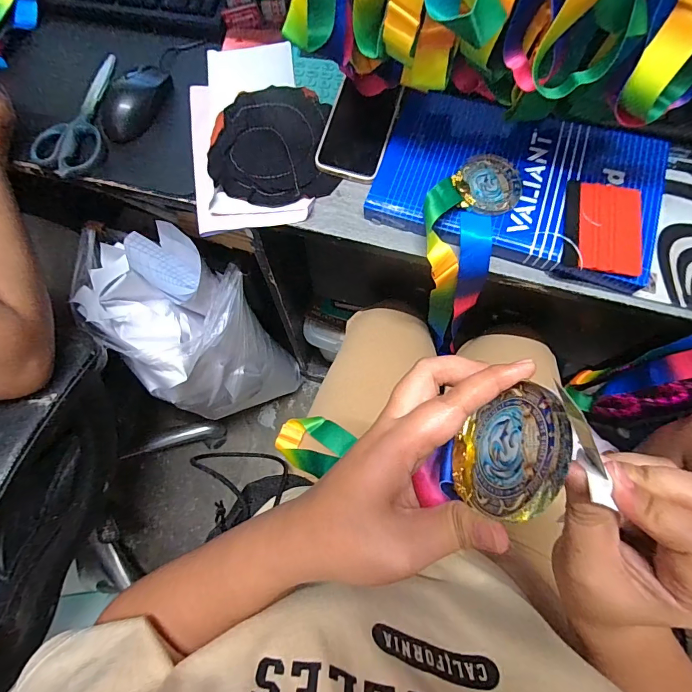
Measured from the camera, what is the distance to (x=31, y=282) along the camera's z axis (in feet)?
1.350

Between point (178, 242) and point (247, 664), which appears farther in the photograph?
point (178, 242)

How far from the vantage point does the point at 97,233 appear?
2.018 ft

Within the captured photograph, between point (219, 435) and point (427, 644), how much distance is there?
2.783ft

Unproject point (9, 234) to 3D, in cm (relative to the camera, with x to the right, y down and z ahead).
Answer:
(-35.5, -11.8, 42.1)

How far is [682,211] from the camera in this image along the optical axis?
1.430 feet

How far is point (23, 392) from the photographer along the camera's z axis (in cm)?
39.7

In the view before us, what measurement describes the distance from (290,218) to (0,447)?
14.48 inches

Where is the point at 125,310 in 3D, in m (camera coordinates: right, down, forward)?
(-0.338, -0.054, 0.613)

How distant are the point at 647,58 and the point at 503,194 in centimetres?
14.1

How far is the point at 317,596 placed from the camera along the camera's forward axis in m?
0.239

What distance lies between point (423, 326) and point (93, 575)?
86.9 cm

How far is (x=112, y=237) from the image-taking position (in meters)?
0.631

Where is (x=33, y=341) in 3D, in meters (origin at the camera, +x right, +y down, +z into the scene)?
(-0.302, -0.005, 0.387)

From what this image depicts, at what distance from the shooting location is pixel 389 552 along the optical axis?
18.2 centimetres

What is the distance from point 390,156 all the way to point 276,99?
15.6 centimetres

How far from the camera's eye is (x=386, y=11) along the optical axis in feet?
1.077

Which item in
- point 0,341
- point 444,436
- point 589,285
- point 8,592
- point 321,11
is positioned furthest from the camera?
point 8,592

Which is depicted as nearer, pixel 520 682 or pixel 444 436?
pixel 444 436

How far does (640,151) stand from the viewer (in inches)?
16.70

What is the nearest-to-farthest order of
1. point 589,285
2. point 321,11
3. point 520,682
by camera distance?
1. point 520,682
2. point 321,11
3. point 589,285

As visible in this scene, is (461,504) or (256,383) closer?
(461,504)

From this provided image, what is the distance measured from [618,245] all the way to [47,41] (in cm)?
76.2
